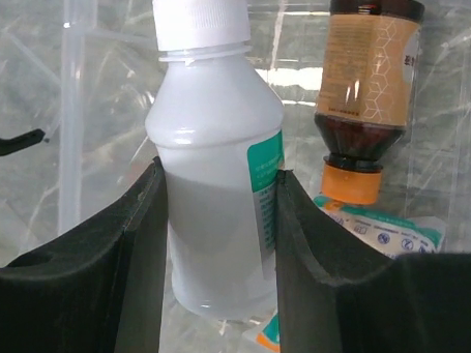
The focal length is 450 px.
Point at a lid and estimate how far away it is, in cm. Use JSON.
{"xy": [203, 21], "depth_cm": 12.6}
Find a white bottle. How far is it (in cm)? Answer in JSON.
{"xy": [214, 117], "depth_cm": 12.6}
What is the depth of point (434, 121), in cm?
23.6
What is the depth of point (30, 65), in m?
0.342
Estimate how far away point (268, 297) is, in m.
0.142
